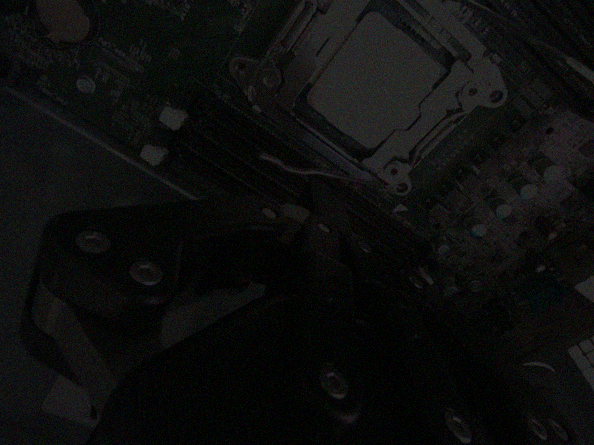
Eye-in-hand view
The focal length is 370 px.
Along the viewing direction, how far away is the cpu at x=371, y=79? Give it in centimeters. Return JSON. {"answer_cm": 14.9}
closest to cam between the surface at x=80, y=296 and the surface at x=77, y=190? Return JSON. {"answer": "surface at x=80, y=296"}
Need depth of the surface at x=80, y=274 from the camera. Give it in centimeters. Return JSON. {"answer_cm": 6.7}
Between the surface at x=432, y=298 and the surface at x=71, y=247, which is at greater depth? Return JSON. {"answer": "surface at x=432, y=298"}
